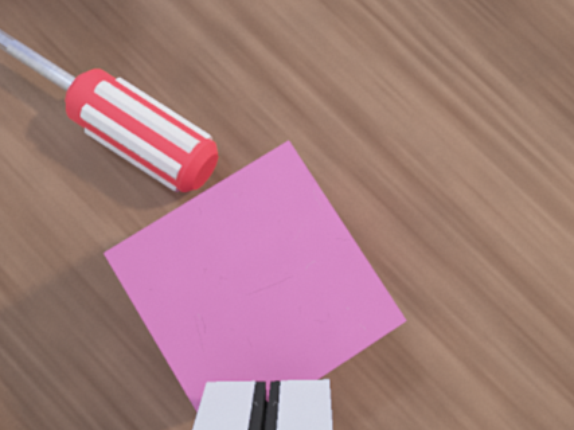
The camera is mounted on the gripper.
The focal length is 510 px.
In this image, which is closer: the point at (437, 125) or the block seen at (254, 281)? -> block seen at (254, 281)
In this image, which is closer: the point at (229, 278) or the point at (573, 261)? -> point at (229, 278)
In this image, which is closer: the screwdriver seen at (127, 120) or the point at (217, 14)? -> screwdriver seen at (127, 120)
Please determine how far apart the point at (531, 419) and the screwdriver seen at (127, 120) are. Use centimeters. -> 17.3
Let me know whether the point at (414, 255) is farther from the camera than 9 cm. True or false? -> True
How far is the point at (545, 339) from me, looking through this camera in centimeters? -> 17.7
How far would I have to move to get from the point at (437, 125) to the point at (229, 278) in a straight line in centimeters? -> 10.8
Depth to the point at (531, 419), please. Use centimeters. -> 17.2
